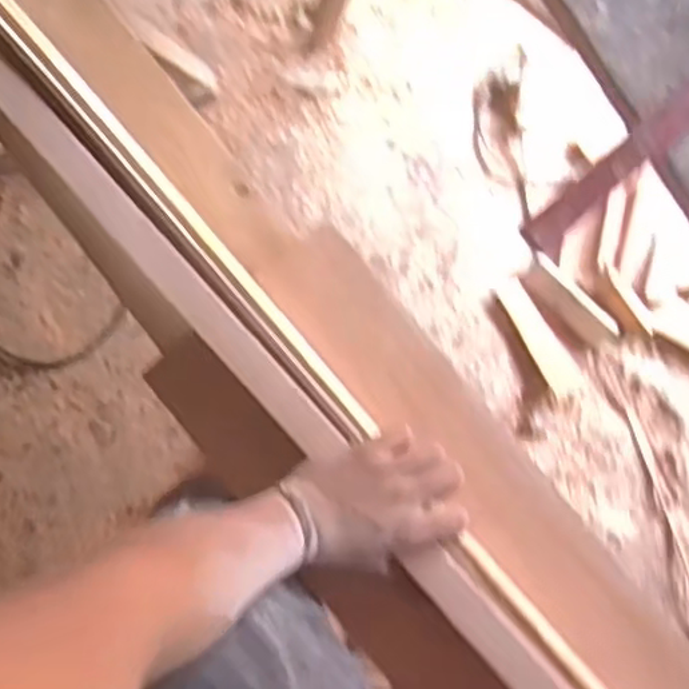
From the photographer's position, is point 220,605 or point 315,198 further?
point 315,198

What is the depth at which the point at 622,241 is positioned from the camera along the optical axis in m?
1.33

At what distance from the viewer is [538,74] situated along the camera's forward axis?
53.12 inches

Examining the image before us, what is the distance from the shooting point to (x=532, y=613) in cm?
63.5

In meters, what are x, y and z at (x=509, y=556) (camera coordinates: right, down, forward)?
(0.130, 0.165, 0.653)

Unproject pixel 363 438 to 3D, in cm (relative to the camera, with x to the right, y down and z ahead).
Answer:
(1.5, 7.1, 63.6)

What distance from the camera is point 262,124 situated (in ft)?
4.67

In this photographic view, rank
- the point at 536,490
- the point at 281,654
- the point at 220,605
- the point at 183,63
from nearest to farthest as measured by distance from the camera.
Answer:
the point at 220,605 < the point at 281,654 < the point at 536,490 < the point at 183,63

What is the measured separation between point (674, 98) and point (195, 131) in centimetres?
41.8

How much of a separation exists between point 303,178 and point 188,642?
3.557ft

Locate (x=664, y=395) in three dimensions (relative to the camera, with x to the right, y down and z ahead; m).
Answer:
(0.532, 0.085, 1.357)

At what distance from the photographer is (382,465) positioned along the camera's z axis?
0.61 m

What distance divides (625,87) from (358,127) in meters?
0.73

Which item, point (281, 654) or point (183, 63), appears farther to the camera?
point (183, 63)

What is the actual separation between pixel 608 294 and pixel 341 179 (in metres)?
0.49

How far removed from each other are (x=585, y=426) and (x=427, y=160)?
522mm

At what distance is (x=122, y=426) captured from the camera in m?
1.40

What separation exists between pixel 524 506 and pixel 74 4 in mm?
575

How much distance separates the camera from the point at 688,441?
4.445ft

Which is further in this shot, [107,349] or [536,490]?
[107,349]

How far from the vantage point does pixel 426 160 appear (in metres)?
1.39

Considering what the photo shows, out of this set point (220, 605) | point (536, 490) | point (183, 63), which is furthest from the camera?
point (183, 63)

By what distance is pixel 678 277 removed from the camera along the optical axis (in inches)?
52.20
